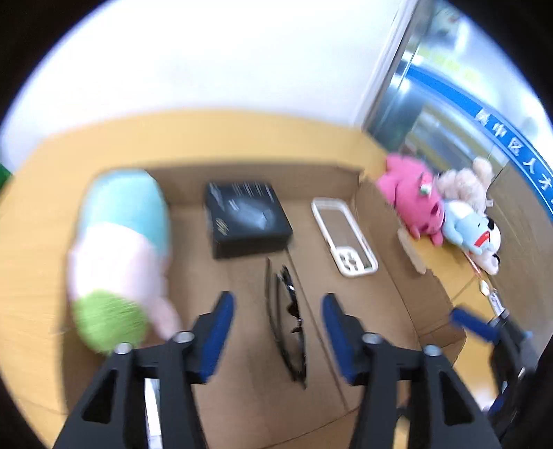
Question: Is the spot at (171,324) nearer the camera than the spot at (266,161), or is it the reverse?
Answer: the spot at (171,324)

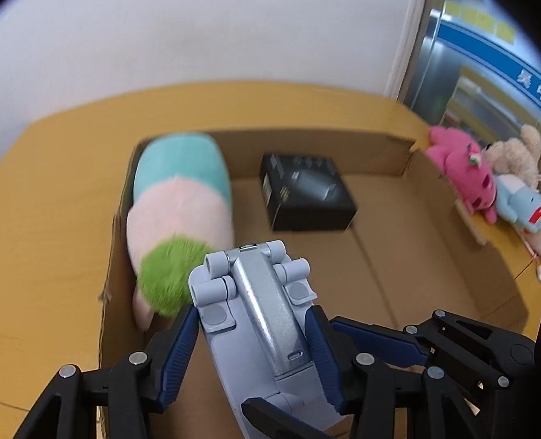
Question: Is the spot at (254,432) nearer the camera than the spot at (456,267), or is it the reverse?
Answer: the spot at (254,432)

